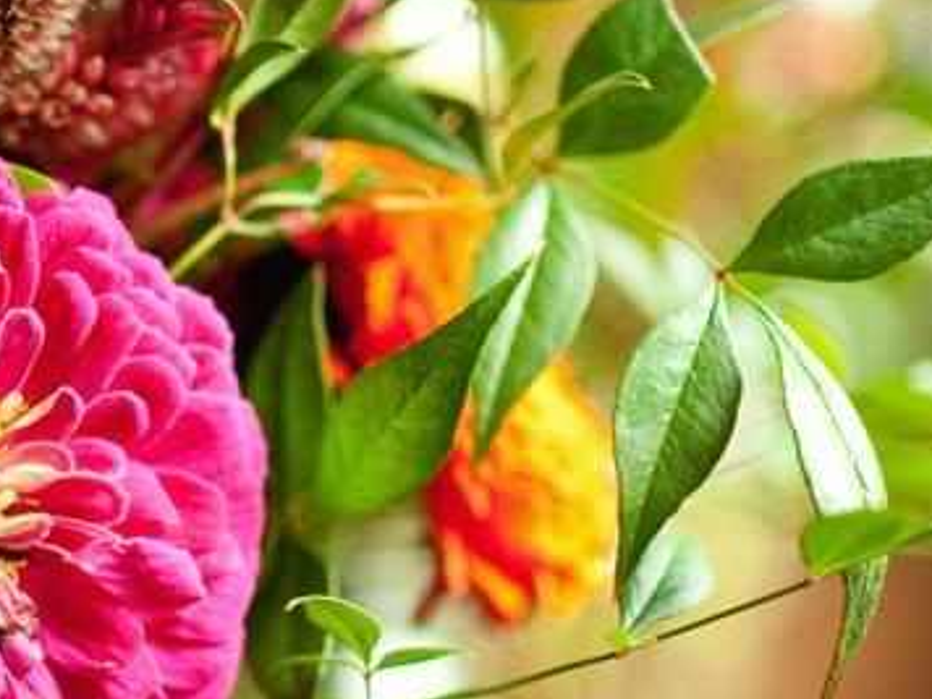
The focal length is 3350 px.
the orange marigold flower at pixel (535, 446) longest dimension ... 8 centimetres
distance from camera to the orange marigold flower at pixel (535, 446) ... 50 centimetres
